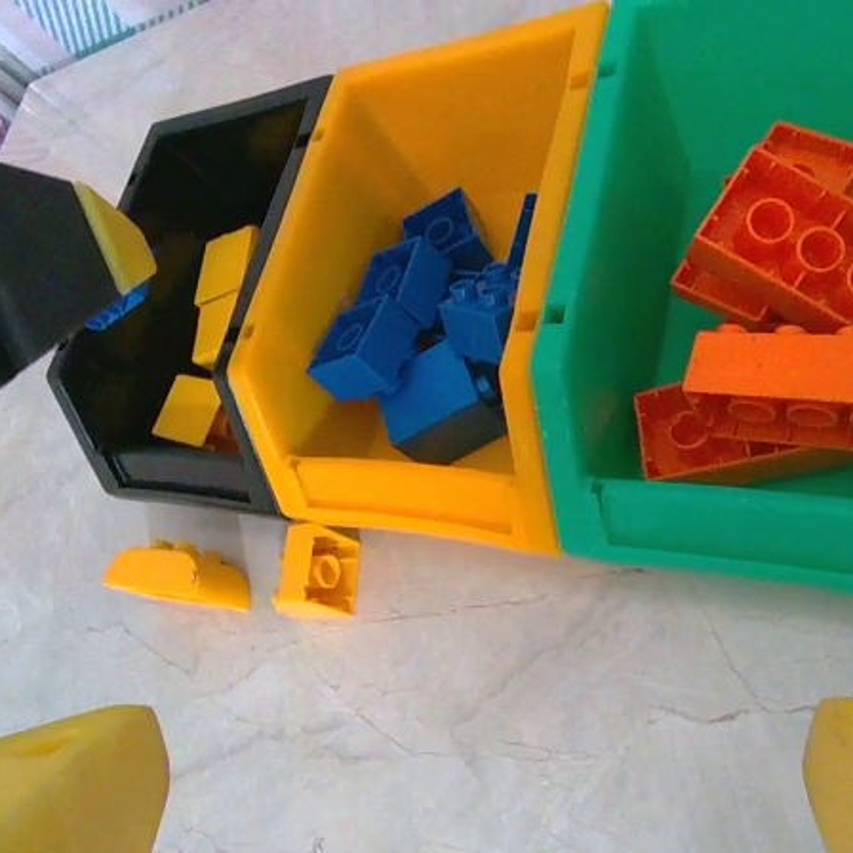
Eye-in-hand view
> Compared with the yellow lego @ <320, 560>, is the yellow bin @ <482, 115> on the right or the left in the picture?
Right.
> In the image, to move the yellow lego @ <320, 560> to the yellow bin @ <482, 115>, is the direction down or up?
Up.
> What vertical direction in the picture is the blue lego @ <368, 347> from the yellow lego @ <320, 560>, up or down?
Up.
